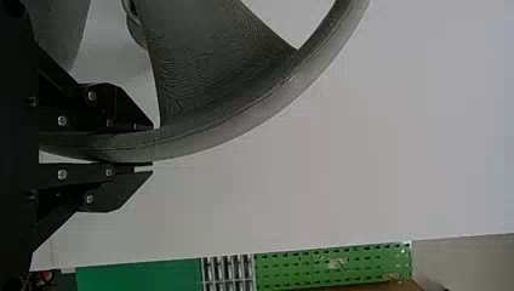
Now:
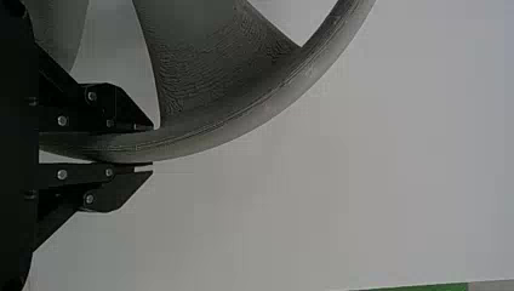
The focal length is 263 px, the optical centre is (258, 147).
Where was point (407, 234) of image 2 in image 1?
[325, 211]
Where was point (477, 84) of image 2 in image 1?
[372, 111]
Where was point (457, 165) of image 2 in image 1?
[359, 165]
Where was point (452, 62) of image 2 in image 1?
[357, 96]
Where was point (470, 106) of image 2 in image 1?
[368, 125]
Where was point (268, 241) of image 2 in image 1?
[230, 215]
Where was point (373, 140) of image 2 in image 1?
[304, 146]
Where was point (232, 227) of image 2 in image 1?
[205, 204]
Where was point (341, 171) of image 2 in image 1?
[281, 167]
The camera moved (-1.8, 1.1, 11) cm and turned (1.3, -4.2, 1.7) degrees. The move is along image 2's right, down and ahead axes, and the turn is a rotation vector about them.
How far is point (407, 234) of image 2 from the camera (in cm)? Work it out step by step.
In image 1: (325, 211)
Lens distortion: small
Corrected for the turn = (325, 211) rotated by (-1.3, 4.2, -1.7) degrees = (348, 216)
Disparity in x = 348 − 407 = -59 px
Pixels from centre = 348 − 258 = 90 px
Depth = (focal length × move right − pixels from centre × move ahead) ÷ disparity = (263 × (-1.8) − 90 × 11) ÷ (-59) = (-473.4 − 990) ÷ (-59) = -1463.4 ÷ (-59) = 24.8 cm
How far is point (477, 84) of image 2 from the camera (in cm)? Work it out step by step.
In image 1: (372, 111)
Lens distortion: small
Corrected for the turn = (372, 111) rotated by (-1.3, 4.2, -1.7) degrees = (394, 112)
Disparity in x = 394 − 477 = -83 px
Pixels from centre = 394 − 258 = 136 px
Depth = (focal length × move right − pixels from centre × move ahead) ÷ disparity = (263 × (-1.8) − 136 × 11) ÷ (-83) = (-473.4 − 1496) ÷ (-83) = -1969.4 ÷ (-83) = 23.7 cm
